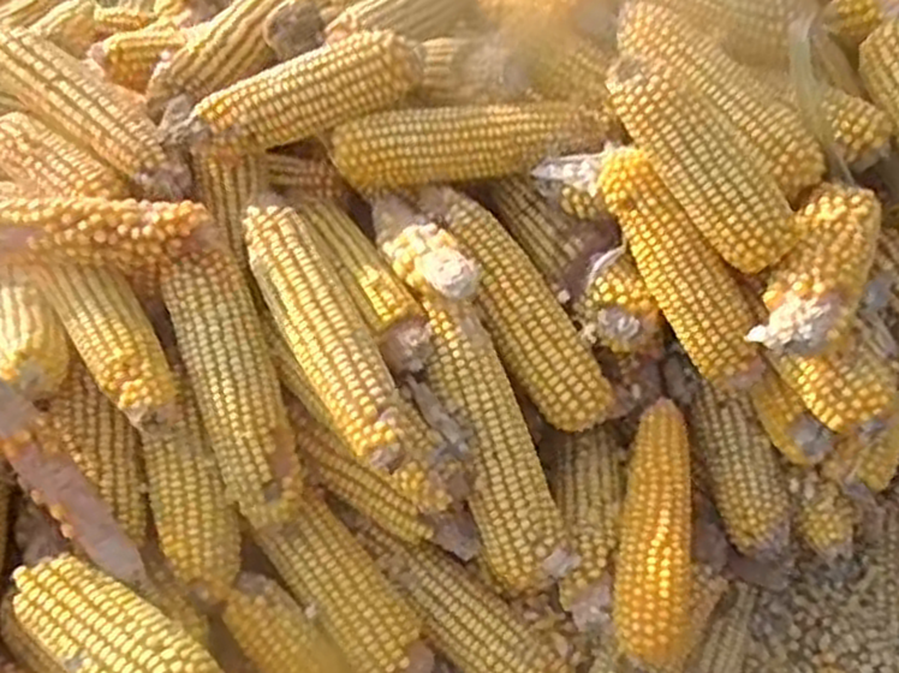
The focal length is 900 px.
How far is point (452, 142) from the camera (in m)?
0.545
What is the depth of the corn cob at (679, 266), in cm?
51.9
